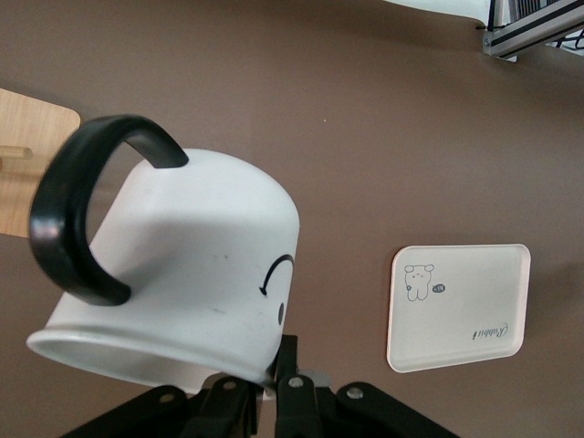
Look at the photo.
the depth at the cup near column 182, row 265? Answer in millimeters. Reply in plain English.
The cup near column 182, row 265 has a depth from the camera of 117 millimeters.
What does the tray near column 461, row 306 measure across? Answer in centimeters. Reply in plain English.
The breadth of the tray near column 461, row 306 is about 22.0 centimeters.
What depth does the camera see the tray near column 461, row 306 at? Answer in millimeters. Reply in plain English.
The tray near column 461, row 306 appears at a camera distance of 639 millimeters.
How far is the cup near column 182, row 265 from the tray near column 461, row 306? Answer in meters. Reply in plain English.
As the crow flies, the cup near column 182, row 265 to the tray near column 461, row 306 is 0.637 meters.
